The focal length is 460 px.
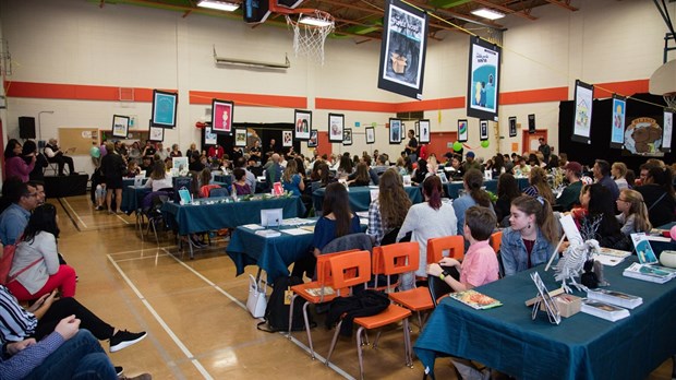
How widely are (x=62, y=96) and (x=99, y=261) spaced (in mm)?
10397

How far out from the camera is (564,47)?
15.8 metres

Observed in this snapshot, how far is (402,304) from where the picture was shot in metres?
3.30

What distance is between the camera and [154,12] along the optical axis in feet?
51.9

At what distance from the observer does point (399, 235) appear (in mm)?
4020

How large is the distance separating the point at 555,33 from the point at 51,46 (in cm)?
1658

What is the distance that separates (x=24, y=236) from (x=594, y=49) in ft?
54.1

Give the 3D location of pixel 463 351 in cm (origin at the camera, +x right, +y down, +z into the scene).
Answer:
(60, 77, 218)

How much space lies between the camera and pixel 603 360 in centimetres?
189

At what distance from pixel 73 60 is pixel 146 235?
9.43 metres

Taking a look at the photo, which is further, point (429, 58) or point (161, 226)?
point (429, 58)

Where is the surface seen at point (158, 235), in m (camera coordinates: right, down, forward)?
(-3.22, 0.81, 8.22)

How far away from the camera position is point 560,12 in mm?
15742

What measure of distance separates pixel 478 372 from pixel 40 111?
1562cm

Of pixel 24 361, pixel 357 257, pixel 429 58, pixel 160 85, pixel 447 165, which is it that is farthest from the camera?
pixel 429 58

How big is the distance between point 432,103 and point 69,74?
555 inches

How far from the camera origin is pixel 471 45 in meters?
5.21

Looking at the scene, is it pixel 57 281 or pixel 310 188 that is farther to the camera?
pixel 310 188

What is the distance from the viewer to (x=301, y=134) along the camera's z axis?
10.7 m

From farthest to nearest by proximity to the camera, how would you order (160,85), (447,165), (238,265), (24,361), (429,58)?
1. (429,58)
2. (160,85)
3. (447,165)
4. (238,265)
5. (24,361)

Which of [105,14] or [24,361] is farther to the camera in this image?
[105,14]

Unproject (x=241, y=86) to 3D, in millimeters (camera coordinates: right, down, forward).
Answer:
(-3747, -4001, 17797)

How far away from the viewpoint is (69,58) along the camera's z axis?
14.5 m
